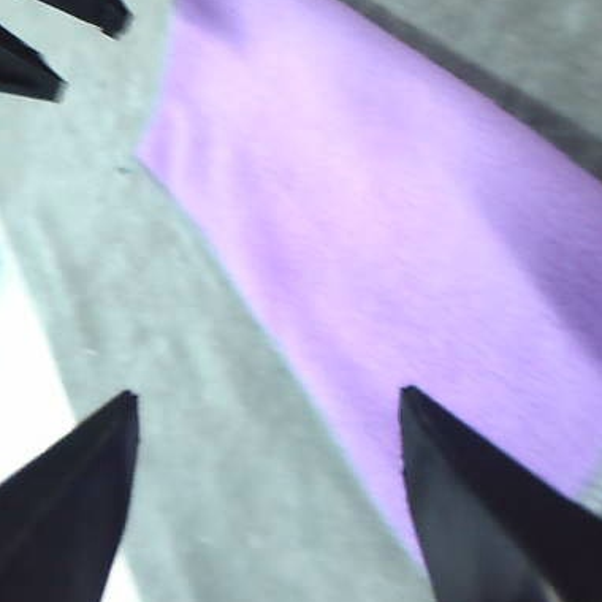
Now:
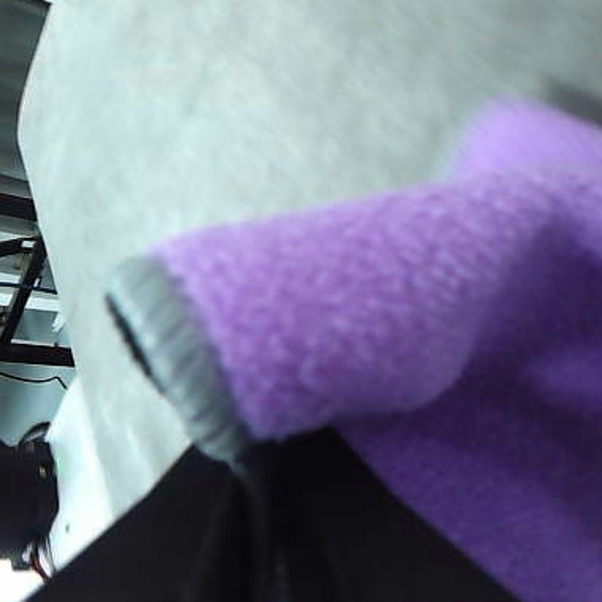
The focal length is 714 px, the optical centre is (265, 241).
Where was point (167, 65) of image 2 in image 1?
out of view
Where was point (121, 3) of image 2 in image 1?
out of view
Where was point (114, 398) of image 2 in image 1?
[20, 203]
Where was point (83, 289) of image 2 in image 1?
out of view
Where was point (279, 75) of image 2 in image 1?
out of view
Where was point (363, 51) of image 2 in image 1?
out of view
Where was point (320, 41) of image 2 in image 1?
out of view
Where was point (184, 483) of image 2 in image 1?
on the gripper
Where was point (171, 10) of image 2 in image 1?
out of view
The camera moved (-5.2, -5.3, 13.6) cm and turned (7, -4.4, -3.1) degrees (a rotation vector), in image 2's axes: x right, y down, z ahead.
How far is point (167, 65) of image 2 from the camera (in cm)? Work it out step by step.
Match in image 1: out of view, so can't triangulate
Depth ≈ 38.9 cm
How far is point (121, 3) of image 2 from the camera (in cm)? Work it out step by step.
Match in image 1: out of view, so can't triangulate
Depth ≈ 47.5 cm
